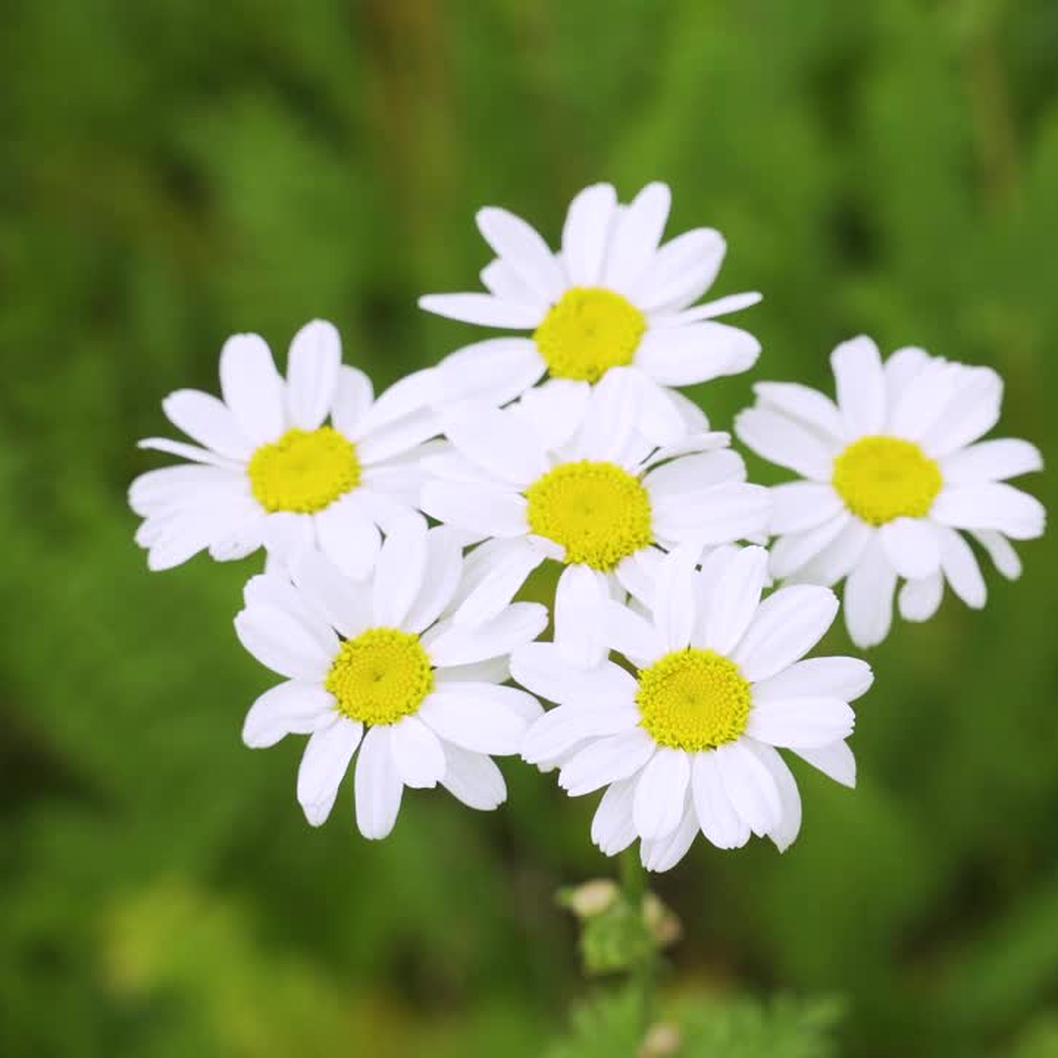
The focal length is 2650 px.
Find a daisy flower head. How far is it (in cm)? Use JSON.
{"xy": [694, 703], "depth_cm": 20.2}
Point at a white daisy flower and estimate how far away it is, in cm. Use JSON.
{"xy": [584, 494], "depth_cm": 20.8}
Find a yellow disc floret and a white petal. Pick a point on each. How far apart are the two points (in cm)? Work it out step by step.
Yellow disc floret: pixel (591, 513), depth ≈ 20.8 cm
White petal: pixel (697, 353), depth ≈ 21.3 cm
Difference in the image plane ≈ 1.5 cm
Depth difference = 21.3 - 20.8 = 0.5 cm
Total distance = √(difference in the image plane² + depth difference²) = √(1.5² + 0.5²) = 1.6 cm
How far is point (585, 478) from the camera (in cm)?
20.8
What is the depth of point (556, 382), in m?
0.21
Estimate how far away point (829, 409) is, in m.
0.22
